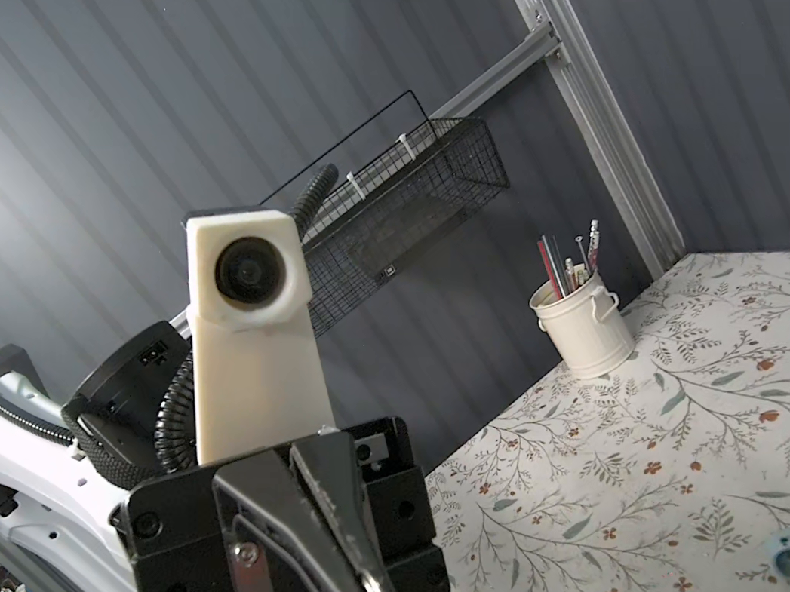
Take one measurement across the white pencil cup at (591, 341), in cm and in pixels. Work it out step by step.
Actual size ~ 11.3 cm
Opposite edges: (571, 294), (605, 373)
Size in pixels = sqrt((605 - 571)**2 + (373 - 294)**2) = 86 px
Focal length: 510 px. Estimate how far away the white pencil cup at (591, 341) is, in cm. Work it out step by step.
Distance = focal length * actual size / size in pixels = 510 * 11.3 / 86 = 67.0 cm
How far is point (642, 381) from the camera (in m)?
0.610
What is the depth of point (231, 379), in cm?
16.9
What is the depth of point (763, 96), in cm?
57.2
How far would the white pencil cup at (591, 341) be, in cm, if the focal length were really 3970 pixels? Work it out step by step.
Distance = focal length * actual size / size in pixels = 3970 * 11.3 / 86 = 521.6 cm
